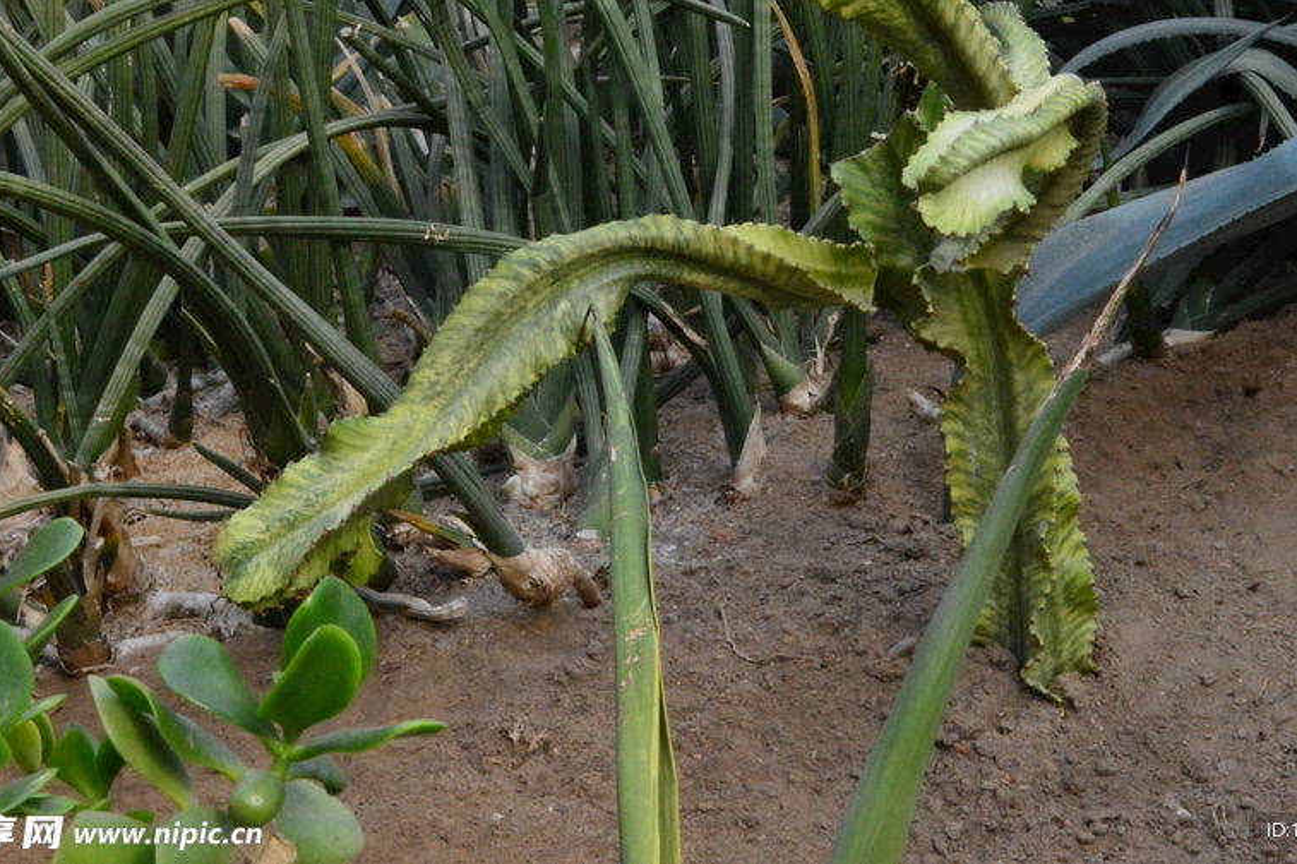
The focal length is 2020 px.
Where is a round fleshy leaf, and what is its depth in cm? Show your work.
Pixel: (141, 739)
Edges: (98, 678), (191, 806)
Apparent size = √((191 − 98)² + (806 − 678)²) = 158 px
Actual size ≈ 5.3 cm
Depth = focal length × actual size / apparent size = 2020 × 5.3 / 158 = 67.8 cm
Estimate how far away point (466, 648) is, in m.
1.015
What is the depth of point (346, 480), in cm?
78.5
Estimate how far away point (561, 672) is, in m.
0.989
